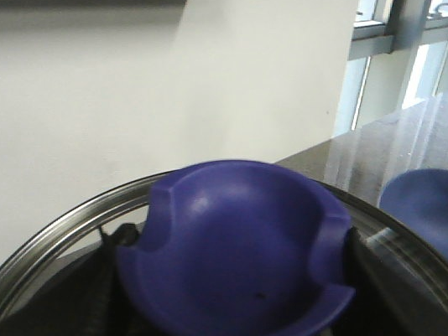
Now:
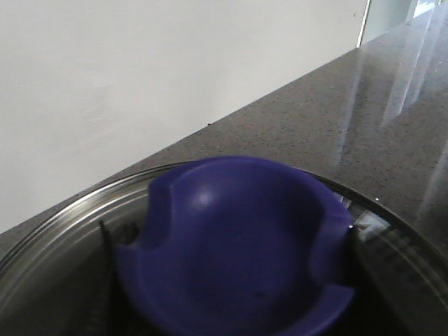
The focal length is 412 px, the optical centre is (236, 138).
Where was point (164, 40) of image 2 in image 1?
[165, 129]
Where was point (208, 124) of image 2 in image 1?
hidden
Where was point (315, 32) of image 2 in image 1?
[292, 125]
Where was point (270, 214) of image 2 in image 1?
moved
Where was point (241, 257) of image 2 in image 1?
moved
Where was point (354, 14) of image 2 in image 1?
[327, 112]
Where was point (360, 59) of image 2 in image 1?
[332, 148]
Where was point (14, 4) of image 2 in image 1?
[63, 104]
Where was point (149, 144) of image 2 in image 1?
hidden
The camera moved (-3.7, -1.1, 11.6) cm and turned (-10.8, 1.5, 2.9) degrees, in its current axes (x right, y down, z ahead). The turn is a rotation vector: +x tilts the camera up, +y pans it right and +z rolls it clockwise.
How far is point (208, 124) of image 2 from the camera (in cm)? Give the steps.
In image 1: hidden, so can't triangulate
Depth by eye ≈ 49.1 cm
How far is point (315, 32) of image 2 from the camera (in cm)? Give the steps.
In image 1: (292, 125)
Lens distortion: small
With the camera's turn undone = (292, 125) rotated by (10.8, -1.5, -2.9) degrees = (280, 43)
Disparity in x = 280 − 315 = -35 px
Pixels from centre = 280 − 236 = 44 px
Depth = (focal length × move right − pixels from centre × move ahead) ÷ disparity = (412 × (-3.7) − 44 × 11.6) ÷ (-35) = (-1524.4 − 510.4) ÷ (-35) = -2034.8 ÷ (-35) = 58.1 cm
